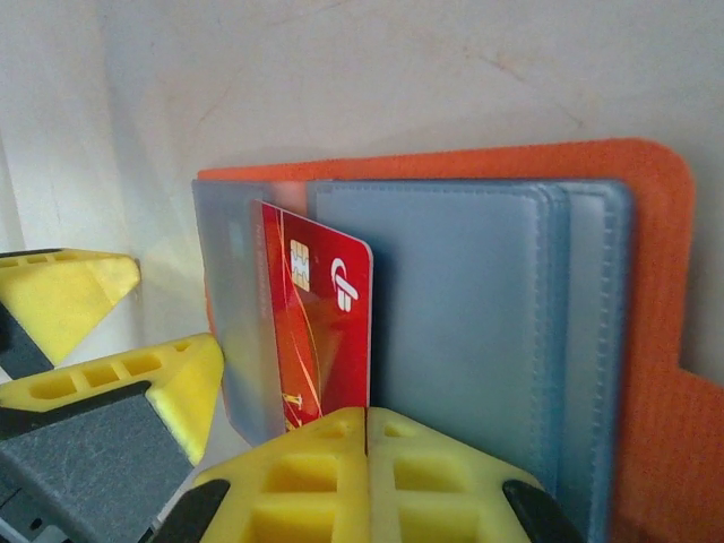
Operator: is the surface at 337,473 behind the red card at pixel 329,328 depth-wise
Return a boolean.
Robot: False
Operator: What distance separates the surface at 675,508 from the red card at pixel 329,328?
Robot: The distance from the surface at 675,508 to the red card at pixel 329,328 is 6.9 cm.
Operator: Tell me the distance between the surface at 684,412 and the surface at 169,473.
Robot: Measured in 3D, the distance from the surface at 684,412 to the surface at 169,473 is 13.4 cm.
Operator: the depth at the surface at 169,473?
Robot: The surface at 169,473 appears at a camera distance of 13.5 cm.
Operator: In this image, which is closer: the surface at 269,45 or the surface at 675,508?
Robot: Measured from the camera, the closer of the surface at 269,45 and the surface at 675,508 is the surface at 675,508.
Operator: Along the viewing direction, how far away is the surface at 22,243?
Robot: The surface at 22,243 has a depth from the camera of 51.1 cm.
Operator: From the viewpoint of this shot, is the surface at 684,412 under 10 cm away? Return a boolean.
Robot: True
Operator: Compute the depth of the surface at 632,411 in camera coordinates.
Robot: The surface at 632,411 sits 6.5 cm from the camera.
